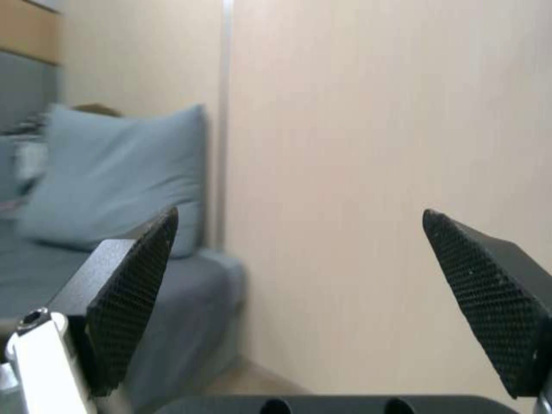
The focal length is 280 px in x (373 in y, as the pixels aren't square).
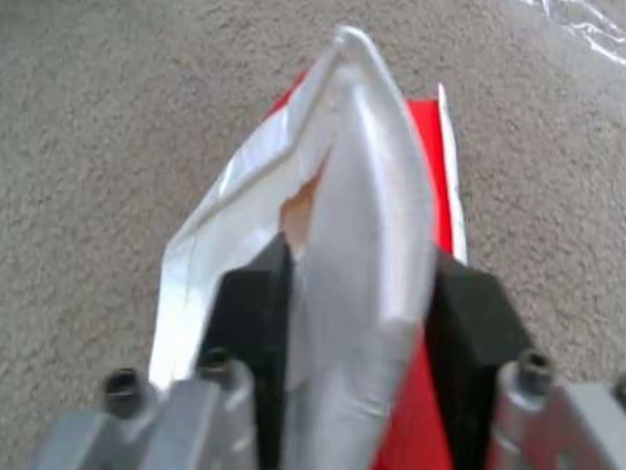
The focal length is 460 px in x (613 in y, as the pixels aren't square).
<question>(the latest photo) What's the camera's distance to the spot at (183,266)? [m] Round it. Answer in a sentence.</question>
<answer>Relative to the camera, the spot at (183,266) sits at a depth of 0.16m.</answer>
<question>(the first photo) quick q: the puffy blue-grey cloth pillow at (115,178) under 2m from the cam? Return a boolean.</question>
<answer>True</answer>
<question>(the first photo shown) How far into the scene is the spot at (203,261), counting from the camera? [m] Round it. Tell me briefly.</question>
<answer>The camera is separated from the spot at (203,261) by 0.93m.</answer>
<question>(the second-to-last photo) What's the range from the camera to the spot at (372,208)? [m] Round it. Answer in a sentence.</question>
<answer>The z-distance from the camera to the spot at (372,208) is 0.76m.</answer>
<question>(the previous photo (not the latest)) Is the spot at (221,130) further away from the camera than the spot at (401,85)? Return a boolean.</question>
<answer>True</answer>
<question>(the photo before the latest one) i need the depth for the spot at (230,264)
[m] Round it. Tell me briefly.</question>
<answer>From the lens, the spot at (230,264) is about 0.95m away.</answer>
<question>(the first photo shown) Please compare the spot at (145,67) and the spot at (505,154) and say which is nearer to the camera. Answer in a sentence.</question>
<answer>Measured from the camera, the closer of the spot at (145,67) and the spot at (505,154) is the spot at (505,154).</answer>
